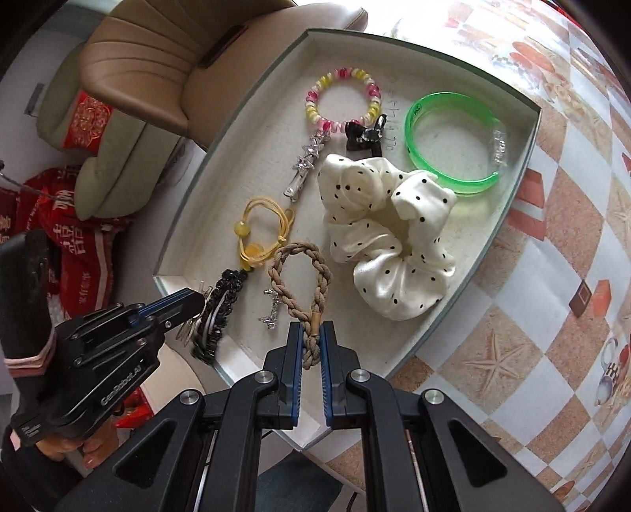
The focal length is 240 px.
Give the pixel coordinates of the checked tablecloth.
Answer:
[532, 315]

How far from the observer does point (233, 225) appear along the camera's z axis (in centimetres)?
20.0

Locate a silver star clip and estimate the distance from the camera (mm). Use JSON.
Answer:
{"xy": [308, 166], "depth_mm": 166}

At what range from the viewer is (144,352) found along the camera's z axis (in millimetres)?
108

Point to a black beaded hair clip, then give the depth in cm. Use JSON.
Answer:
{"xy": [223, 292], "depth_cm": 18.0}

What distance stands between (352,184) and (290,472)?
13.98 inches

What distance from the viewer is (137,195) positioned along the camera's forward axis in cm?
97.2

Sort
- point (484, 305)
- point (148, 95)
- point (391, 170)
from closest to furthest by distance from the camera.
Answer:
point (391, 170)
point (484, 305)
point (148, 95)

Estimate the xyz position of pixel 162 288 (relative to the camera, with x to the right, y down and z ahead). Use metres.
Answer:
(-0.139, 0.019, 0.200)

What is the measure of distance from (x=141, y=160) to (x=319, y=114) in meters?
1.126

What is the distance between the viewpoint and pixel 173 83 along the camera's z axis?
0.450m

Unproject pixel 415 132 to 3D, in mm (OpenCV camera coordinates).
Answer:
(74, -95, 139)

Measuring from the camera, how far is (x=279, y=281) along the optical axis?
0.435 feet

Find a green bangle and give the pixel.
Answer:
(450, 181)

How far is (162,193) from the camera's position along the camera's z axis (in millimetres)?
1150

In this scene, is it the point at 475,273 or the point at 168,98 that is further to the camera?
the point at 168,98

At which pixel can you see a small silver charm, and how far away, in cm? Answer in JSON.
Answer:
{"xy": [272, 311], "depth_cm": 18.1}

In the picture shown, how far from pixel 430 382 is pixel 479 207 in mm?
122

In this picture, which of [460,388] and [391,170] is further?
[460,388]

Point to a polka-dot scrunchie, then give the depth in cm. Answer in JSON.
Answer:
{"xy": [387, 244], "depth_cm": 12.5}

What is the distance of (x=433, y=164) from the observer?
0.135m

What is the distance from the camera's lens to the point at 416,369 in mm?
145

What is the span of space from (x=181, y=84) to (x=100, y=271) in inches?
51.24
